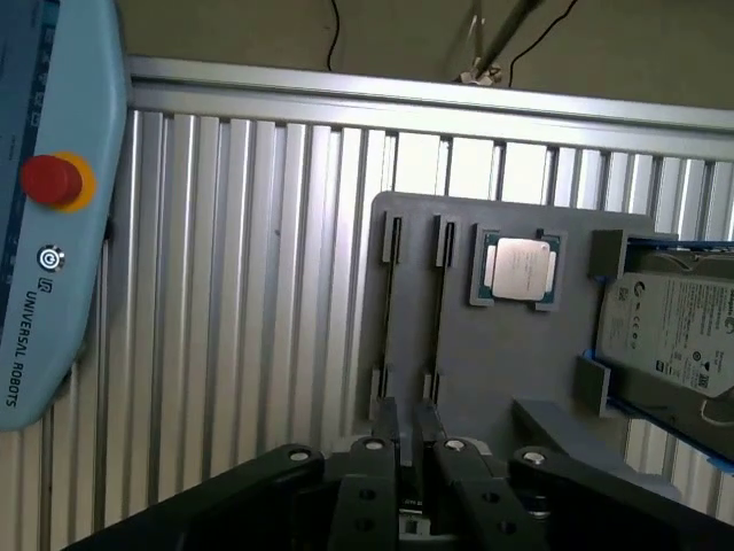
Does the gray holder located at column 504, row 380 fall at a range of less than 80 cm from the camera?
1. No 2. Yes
2
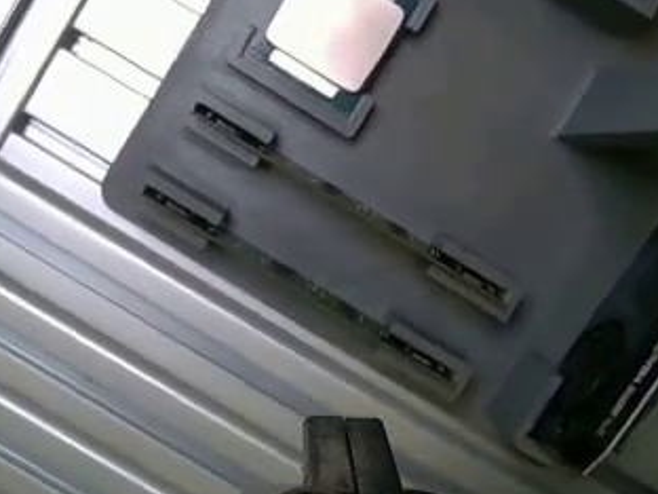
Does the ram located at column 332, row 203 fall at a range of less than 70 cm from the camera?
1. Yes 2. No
1
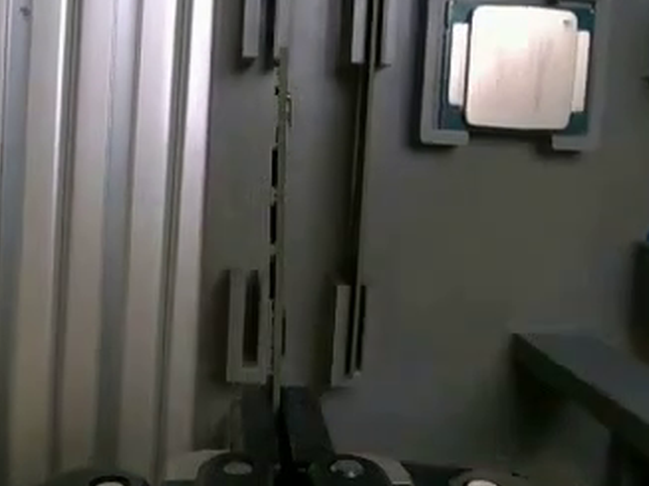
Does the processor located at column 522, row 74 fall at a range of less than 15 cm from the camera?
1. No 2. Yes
1
